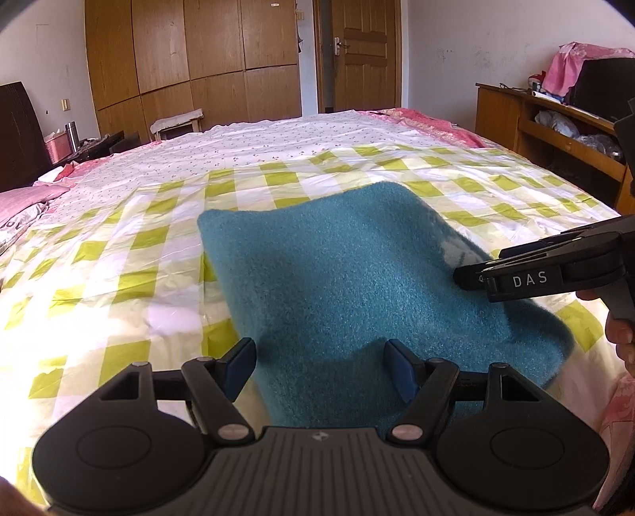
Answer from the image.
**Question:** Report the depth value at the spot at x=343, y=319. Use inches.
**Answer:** 6.7 in.

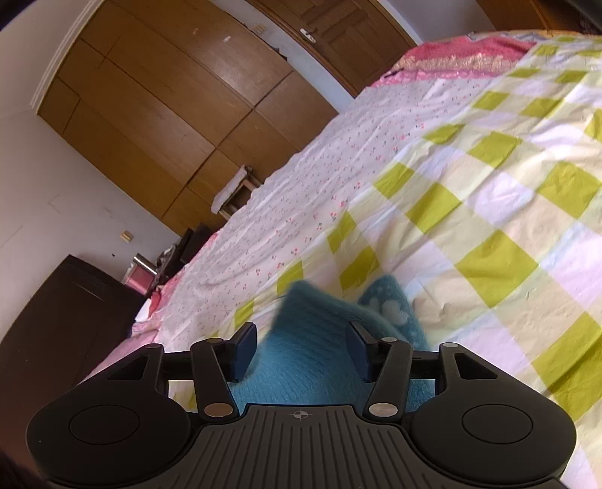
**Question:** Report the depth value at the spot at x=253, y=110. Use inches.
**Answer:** 72.1 in.

